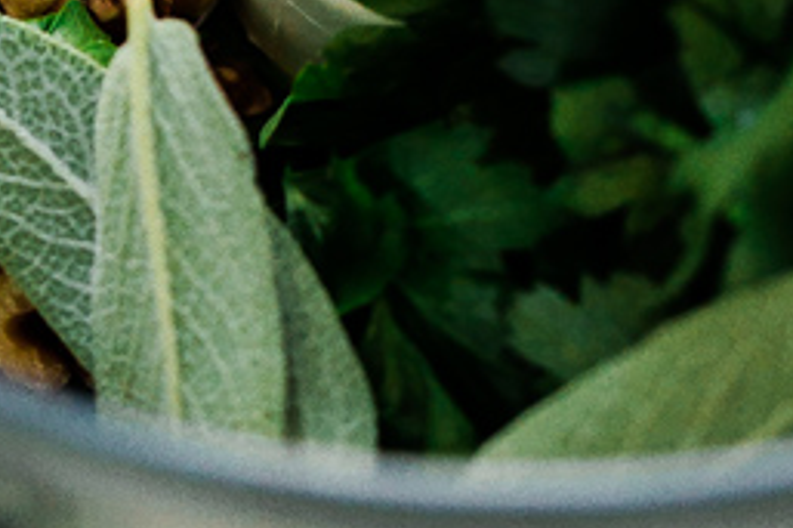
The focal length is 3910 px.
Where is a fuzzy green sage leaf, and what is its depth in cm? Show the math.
Pixel: (180, 245)
Edge pixels: (146, 1), (211, 430)
Span in pixels = sqrt((211 - 146)**2 + (430 - 1)**2) = 434 px
Real span ~ 3.9 cm
Distance = focal length * real span / span in pixels = 3910 * 3.9 / 434 = 35.1 cm
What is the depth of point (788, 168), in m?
0.327
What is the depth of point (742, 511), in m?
0.293
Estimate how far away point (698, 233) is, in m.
0.332
